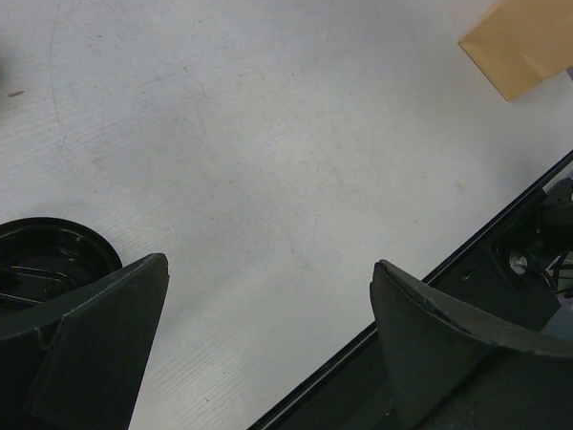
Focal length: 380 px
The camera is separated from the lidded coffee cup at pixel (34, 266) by 23.7 cm.
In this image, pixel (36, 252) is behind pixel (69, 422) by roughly 15.9 cm.
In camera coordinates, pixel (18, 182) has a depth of 29.5 cm.
